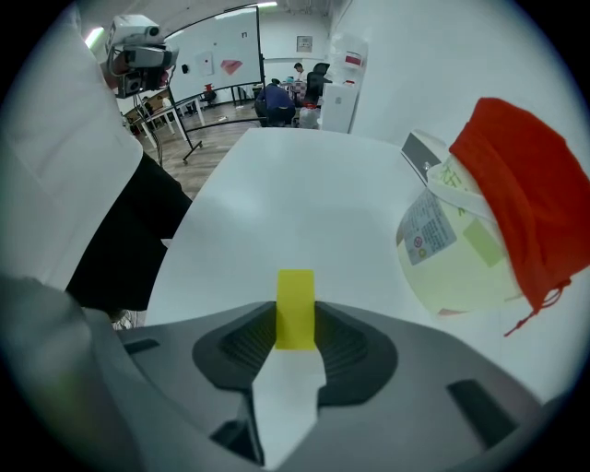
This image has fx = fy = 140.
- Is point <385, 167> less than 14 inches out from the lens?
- yes
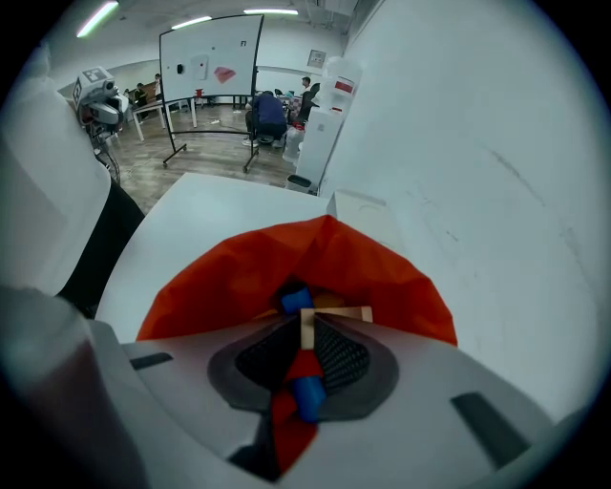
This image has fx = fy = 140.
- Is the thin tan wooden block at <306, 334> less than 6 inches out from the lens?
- yes
